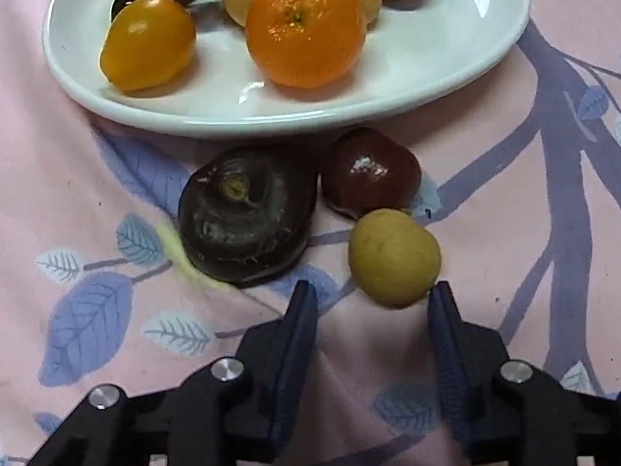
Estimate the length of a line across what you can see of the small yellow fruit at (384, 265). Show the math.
Real size ≈ 2.6 cm
Opposite edges: (362, 291), (420, 225)
Size in the image = √((420 − 362)² + (291 − 225)²) = 88 px
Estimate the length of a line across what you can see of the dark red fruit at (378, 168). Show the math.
Real size ≈ 3.3 cm
Opposite edges: (320, 180), (418, 161)
Size in the image = √((418 − 320)² + (180 − 161)²) = 100 px
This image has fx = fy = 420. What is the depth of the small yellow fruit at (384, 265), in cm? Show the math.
Distance = focal length × real size ÷ size in the image = 420 × 2.6 ÷ 88 = 12.4 cm
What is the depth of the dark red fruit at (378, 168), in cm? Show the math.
Distance = focal length × real size ÷ size in the image = 420 × 3.3 ÷ 100 = 13.9 cm
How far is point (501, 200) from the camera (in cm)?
15.4
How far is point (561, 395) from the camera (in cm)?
6.8
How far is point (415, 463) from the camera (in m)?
0.100
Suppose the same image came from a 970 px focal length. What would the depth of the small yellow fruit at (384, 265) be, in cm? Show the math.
Distance = focal length × real size ÷ size in the image = 970 × 2.6 ÷ 88 = 28.7 cm
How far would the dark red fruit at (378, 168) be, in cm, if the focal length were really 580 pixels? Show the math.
Distance = focal length × real size ÷ size in the image = 580 × 3.3 ÷ 100 = 19.1 cm
